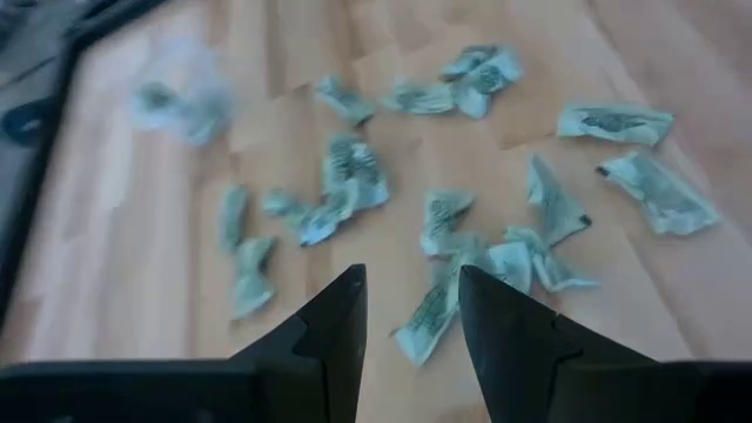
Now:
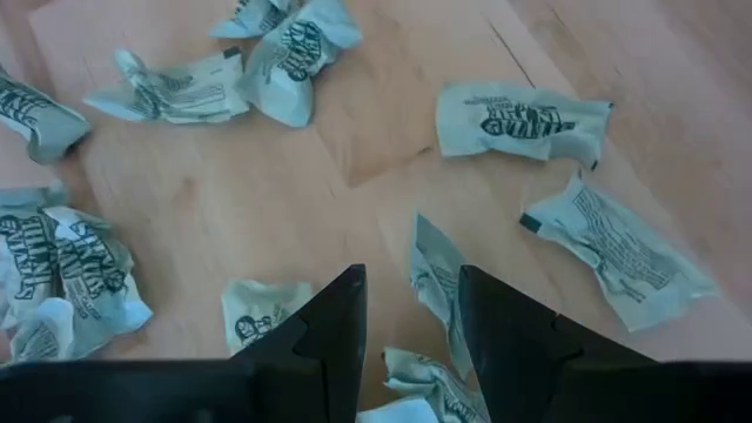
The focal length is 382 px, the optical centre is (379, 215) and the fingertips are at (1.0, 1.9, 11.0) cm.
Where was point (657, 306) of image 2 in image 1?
[678, 224]
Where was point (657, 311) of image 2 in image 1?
[677, 226]
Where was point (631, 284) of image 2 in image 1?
[664, 211]
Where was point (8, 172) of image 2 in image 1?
[332, 129]
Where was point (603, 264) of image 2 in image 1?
[647, 198]
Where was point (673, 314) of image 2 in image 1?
[689, 229]
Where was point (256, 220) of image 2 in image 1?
[448, 161]
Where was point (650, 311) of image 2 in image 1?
[673, 226]
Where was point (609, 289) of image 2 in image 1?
[649, 212]
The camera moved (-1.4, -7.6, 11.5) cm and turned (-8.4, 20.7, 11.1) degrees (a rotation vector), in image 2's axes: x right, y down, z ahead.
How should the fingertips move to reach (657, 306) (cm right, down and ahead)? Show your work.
In image 1: (678, 224)
Lens distortion: small
Without the rotation = (678, 224) rotated by (8.4, -20.7, -11.1) degrees = (494, 134)
Shift in y = 134 - 306 = -172 px
Pixels from centre = 134 - 215 = -81 px
Depth = (focal length · move down - pixels from centre · move ahead) / shift = (382 · (-7.6) - (-81) · 11.5) / (-172) = (-2903.2 - (-931.5)) / (-172) = -1971.7 / (-172) = 11.5 cm
Right of the camera = (x - centre x) · depth / focal length = (657 - 379) · 11.5 / 382 = 8.4 cm
Down from the camera = (y - centre y) · depth / focal length = (306 - 215) · 11.5 / 382 = 2.7 cm
From the fingertips = (right, down, depth) - fingertips = (8.4, 2.7, 11.5) - (1.0, 1.9, 11.0) = (7.4, 0.8, 0.5) cm
If I closed now, would that point be between the fingertips? no
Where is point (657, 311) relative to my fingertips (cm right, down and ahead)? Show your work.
In image 1: (677, 226)
Lens distortion: small
Without the rotation = (677, 226) rotated by (8.4, -20.7, -11.1) degrees = (493, 136)
Shift in y = 136 - 311 = -175 px
Pixels from centre = 136 - 215 = -79 px
Depth = (focal length · move down - pixels from centre · move ahead) / shift = (382 · (-7.6) - (-79) · 11.5) / (-175) = (-2903.2 - (-908.5)) / (-175) = -1994.7 / (-175) = 11.4 cm
Right of the camera = (x - centre x) · depth / focal length = (657 - 379) · 11.4 / 382 = 8.3 cm
Down from the camera = (y - centre y) · depth / focal length = (311 - 215) · 11.4 / 382 = 2.9 cm
From the fingertips = (right, down, depth) - fingertips = (8.3, 2.9, 11.4) - (1.0, 1.9, 11.0) = (7.3, 1.0, 0.4) cm
If I closed now, would that point be between the fingertips? no
